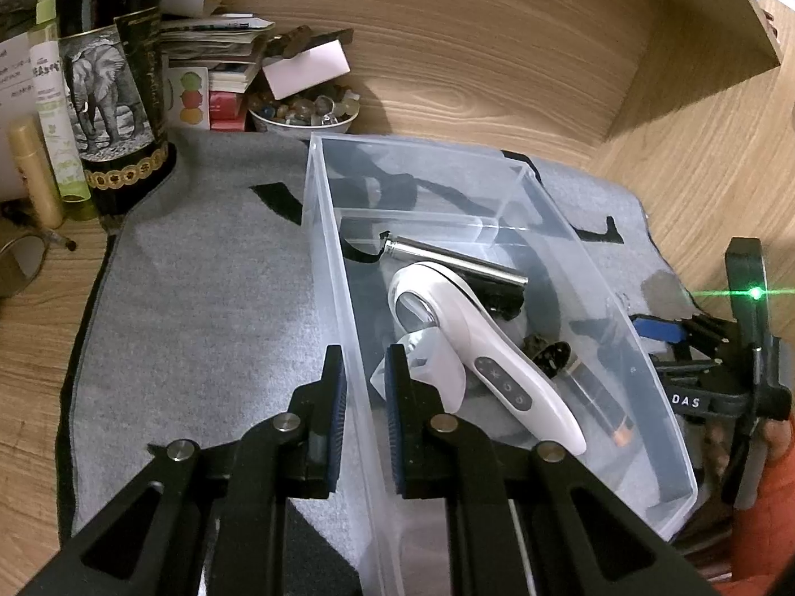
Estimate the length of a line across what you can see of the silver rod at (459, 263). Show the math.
Real size ≈ 10.3 cm
Edge pixels: (383, 243), (527, 281)
Size in the image = √((527 − 383)² + (281 − 243)²) = 149 px
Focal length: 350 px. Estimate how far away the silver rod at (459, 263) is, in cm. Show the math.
Distance = focal length × real size ÷ size in the image = 350 × 10.3 ÷ 149 = 24.2 cm
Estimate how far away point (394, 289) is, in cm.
19.2
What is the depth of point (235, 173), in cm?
26.1
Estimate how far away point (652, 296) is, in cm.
29.4
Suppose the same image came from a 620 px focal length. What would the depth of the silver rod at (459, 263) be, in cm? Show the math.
Distance = focal length × real size ÷ size in the image = 620 × 10.3 ÷ 149 = 42.9 cm
